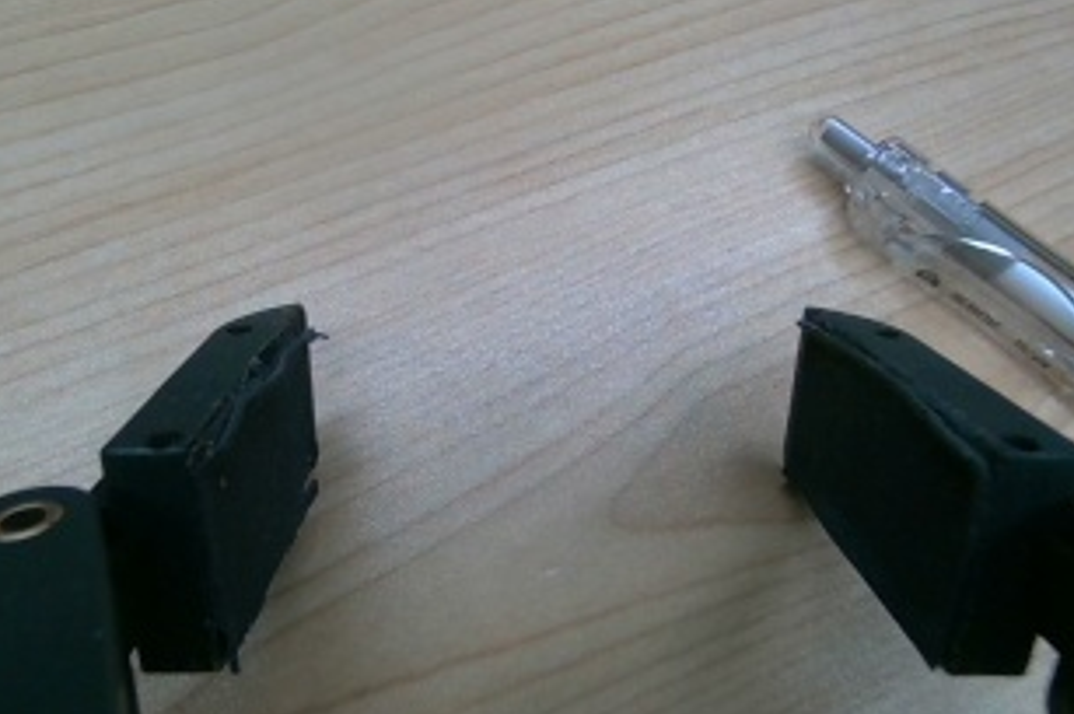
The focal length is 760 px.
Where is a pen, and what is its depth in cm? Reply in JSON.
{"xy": [946, 236], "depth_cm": 11.9}
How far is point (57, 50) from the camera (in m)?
0.145
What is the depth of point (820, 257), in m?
0.126
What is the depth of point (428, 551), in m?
0.101
